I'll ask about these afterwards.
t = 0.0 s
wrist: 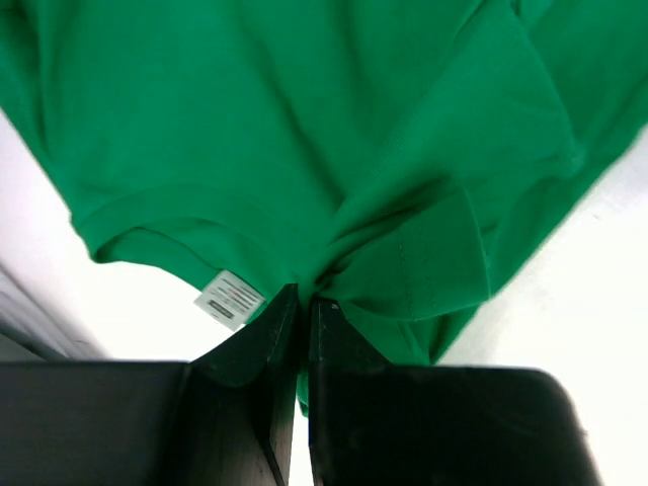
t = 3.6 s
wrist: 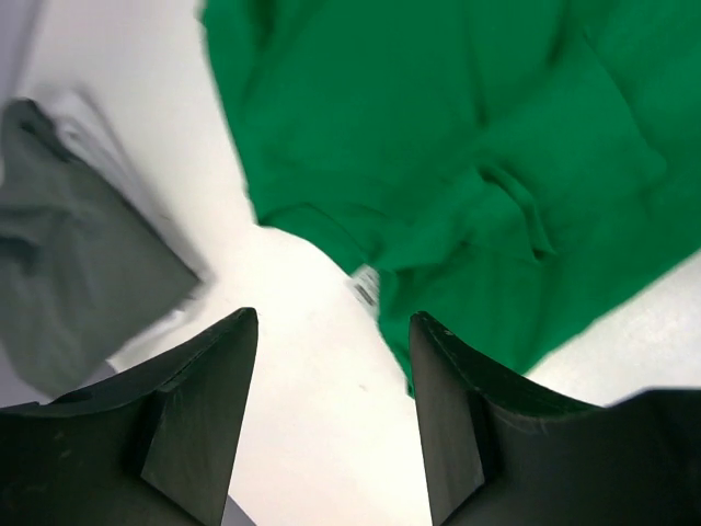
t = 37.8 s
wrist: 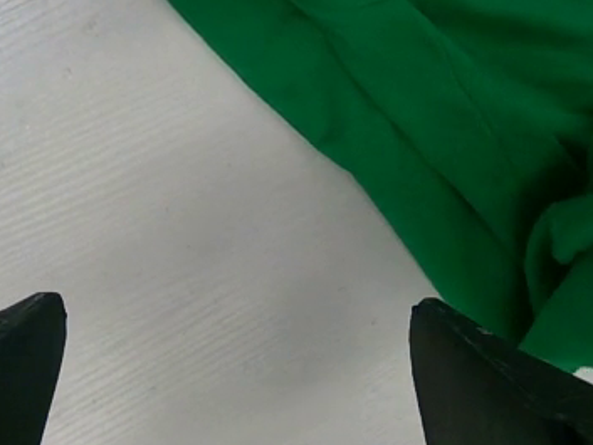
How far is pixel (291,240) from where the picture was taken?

12.2 inches

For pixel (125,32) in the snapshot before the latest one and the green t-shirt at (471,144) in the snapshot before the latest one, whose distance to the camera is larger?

Pixel (125,32) in the snapshot before the latest one

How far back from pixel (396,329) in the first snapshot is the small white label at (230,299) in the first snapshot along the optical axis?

3.0 inches

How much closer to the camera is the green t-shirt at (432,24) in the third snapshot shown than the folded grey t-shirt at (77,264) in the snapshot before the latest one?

2.0 inches

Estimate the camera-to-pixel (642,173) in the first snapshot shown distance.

6.6 inches

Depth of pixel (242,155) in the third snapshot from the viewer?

11.6 inches

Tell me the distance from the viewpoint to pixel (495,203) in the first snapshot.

7.0 inches

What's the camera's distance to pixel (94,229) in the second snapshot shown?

12.8 inches

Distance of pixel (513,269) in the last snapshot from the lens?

13.1 inches

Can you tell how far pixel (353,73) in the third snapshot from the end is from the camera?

7.3 inches

